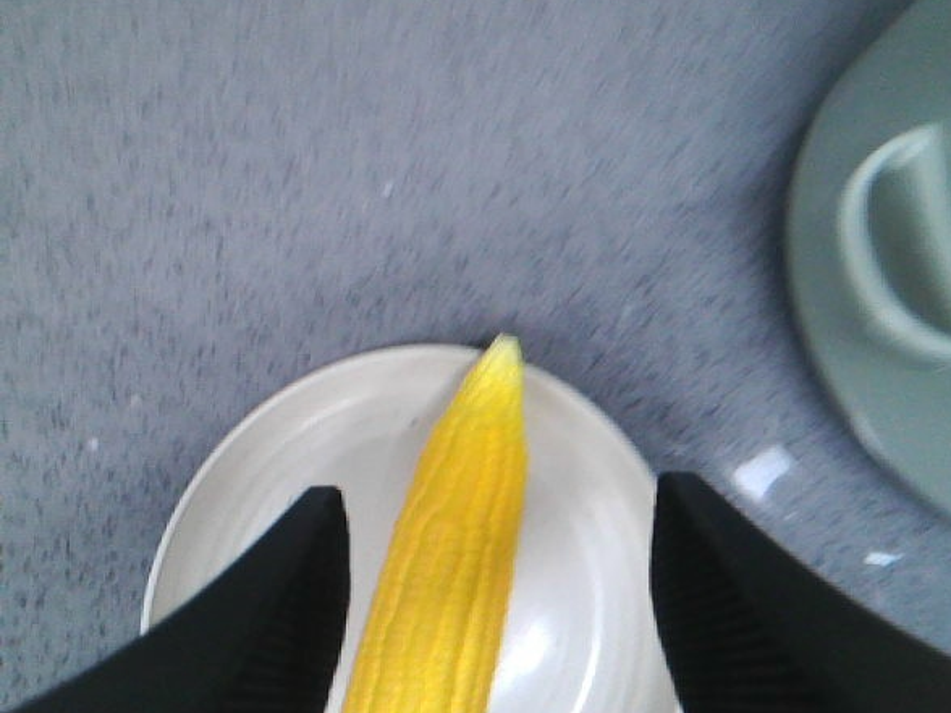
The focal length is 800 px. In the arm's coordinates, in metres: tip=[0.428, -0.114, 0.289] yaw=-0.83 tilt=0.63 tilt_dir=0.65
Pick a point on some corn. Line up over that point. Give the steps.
Corn: pixel (429, 647)
Where the gripper would land: (459, 533)
Gap right in the picture ≈ -0.008 m
Gap up in the picture ≈ -0.034 m
Picture right, in the arm's axes = (cos(yaw), sin(yaw)) = (cos(-0.83), sin(-0.83)) = (0.675, -0.738)
Picture up, in the arm's axes = (-sin(yaw), cos(yaw)) = (0.738, 0.675)
Move = gap right × picture right + gap up × picture up = -0.008 × (0.675, -0.738) + (-0.034) × (0.738, 0.675) = (-0.030, -0.017) m
New position = tip + move = (0.428, -0.114) + (-0.030, -0.017) = (0.398, -0.131) m
Length of the move = √((-0.030)² + (-0.017)²) = 0.034 m
Lined up before moving (within 0.02 m)? 0.034 ≥ 0.02, so no
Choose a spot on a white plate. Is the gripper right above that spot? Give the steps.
White plate: pixel (584, 684)
Where the gripper would land: (459, 533)
Gap right in the picture ≈ 0.049 m
Gap up in the picture ≈ -0.053 m
Picture right, in the arm's axes = (cos(yaw), sin(yaw)) = (cos(-0.83), sin(-0.83)) = (0.675, -0.738)
Picture up, in the arm's axes = (-sin(yaw), cos(yaw)) = (0.738, 0.675)
Move = gap right × picture right + gap up × picture up = 0.049 × (0.675, -0.738) + (-0.053) × (0.738, 0.675) = (-0.006, -0.072) m
New position = tip + move = (0.428, -0.114) + (-0.006, -0.072) = (0.422, -0.186) m
Length of the move = √((-0.006)² + (-0.072)²) = 0.072 m
Lined up (within 0.02 m)? 0.072 ≥ 0.02, so no
